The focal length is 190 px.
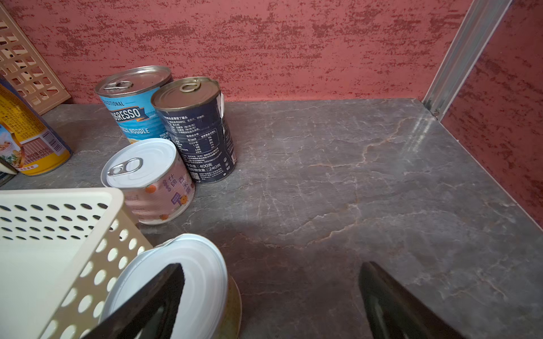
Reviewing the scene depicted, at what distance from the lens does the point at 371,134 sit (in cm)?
31.3

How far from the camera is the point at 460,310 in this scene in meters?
0.153

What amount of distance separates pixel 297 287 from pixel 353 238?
0.075 m

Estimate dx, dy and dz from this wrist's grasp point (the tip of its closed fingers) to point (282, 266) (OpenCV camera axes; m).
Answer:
(0.013, 0.040, 0.089)

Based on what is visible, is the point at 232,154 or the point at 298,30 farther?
the point at 298,30

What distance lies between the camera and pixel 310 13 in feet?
1.106

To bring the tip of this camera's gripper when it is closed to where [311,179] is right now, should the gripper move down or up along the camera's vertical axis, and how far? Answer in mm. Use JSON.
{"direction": "up", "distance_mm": 34}

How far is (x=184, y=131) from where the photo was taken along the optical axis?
203 millimetres

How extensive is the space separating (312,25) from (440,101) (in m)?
0.294

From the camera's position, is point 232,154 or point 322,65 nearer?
point 232,154

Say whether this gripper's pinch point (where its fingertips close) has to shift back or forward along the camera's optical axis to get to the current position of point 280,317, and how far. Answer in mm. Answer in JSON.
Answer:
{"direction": "forward", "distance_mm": 62}

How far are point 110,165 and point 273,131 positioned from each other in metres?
0.229

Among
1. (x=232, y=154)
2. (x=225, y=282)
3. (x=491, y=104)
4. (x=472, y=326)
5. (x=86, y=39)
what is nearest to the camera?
(x=225, y=282)

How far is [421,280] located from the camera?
0.169 m

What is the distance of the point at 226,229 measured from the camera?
213mm

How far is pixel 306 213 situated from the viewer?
0.221 m

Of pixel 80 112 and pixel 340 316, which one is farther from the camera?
pixel 80 112

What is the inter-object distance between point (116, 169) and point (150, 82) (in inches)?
4.05

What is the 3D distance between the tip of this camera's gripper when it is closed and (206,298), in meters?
0.051

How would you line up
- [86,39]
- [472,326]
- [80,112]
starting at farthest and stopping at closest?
[80,112] > [86,39] > [472,326]

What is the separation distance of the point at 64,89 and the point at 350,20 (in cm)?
67.4

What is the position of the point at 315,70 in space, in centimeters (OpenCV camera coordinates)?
(9.9, -18.7, 39.9)

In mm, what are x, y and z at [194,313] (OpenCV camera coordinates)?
(-44, 81, 112)

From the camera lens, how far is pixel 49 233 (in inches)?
7.65

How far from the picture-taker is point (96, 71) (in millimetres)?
443

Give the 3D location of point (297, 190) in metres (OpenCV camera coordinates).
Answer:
(0.038, 0.029, 0.245)

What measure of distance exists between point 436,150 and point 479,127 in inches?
5.09
